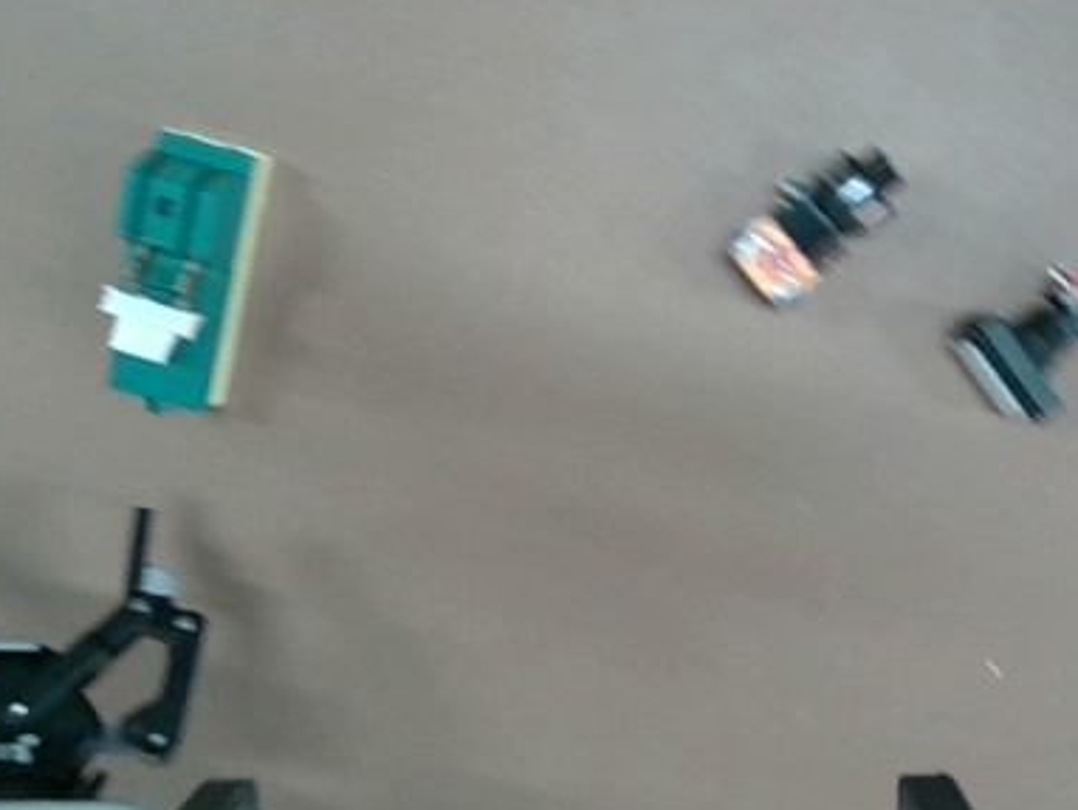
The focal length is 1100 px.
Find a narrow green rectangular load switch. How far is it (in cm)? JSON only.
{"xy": [196, 193], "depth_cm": 45.7}
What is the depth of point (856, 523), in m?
0.513
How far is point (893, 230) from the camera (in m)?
0.486
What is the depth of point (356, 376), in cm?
51.6
